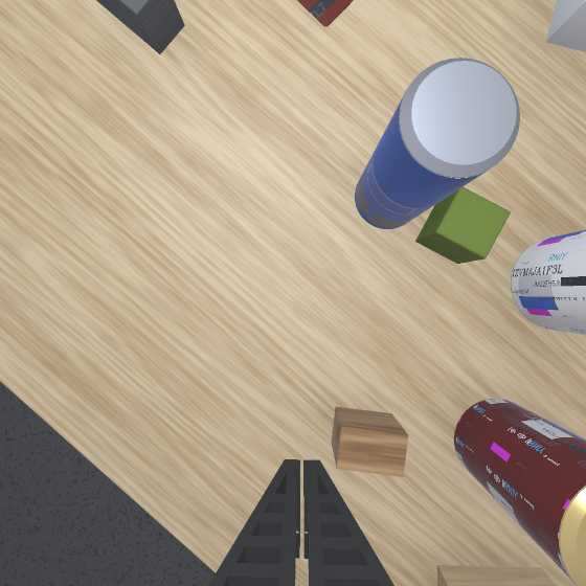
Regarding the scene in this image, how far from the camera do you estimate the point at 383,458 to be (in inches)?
9.49

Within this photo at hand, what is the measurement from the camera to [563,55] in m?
0.281

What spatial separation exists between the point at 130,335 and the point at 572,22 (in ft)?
1.375

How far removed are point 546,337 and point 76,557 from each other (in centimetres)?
152.2

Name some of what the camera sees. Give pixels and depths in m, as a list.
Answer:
- block [368,442]: 0.241 m
- can [438,140]: 0.150 m

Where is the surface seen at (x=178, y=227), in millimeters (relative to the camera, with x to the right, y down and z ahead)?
(-95, -54, 287)

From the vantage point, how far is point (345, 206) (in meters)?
0.284

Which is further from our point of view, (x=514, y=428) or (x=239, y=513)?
(x=239, y=513)

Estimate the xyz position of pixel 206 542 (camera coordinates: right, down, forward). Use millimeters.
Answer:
(-71, 206, 287)

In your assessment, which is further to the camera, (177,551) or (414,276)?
(177,551)

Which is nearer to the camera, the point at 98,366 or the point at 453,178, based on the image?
the point at 453,178

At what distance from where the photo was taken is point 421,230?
0.281 metres

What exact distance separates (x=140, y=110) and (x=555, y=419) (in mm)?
423

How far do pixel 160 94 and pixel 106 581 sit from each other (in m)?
1.502

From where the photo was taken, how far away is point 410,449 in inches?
11.15

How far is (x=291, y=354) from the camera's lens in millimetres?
285

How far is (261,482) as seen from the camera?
28.6 cm

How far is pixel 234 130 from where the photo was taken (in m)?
0.286
